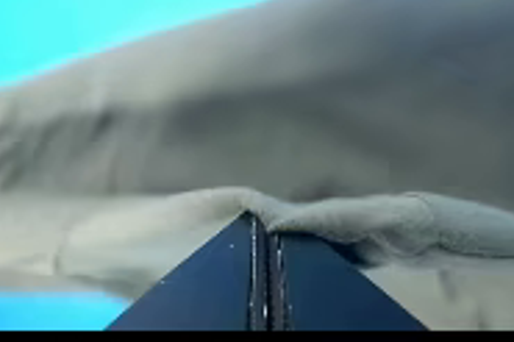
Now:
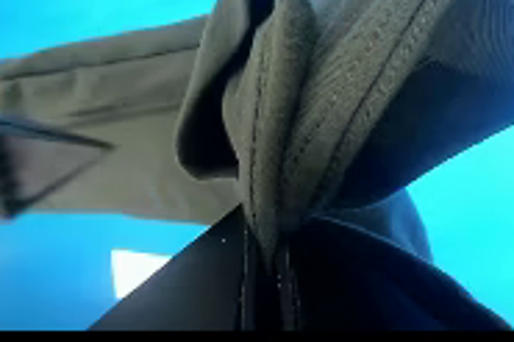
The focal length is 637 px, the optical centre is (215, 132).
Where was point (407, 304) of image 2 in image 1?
on the gripper
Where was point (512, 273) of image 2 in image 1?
out of view
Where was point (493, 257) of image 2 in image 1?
out of view
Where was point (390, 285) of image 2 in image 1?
on the gripper
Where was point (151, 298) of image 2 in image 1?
on the gripper
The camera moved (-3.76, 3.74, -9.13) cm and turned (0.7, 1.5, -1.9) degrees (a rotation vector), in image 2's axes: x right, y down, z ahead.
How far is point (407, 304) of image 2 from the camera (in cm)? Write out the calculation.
Match in image 1: it moves with the camera, so can't triangulate
Depth ≈ 10.8 cm
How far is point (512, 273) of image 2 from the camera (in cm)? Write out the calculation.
Match in image 1: out of view, so can't triangulate
Depth ≈ 33.3 cm
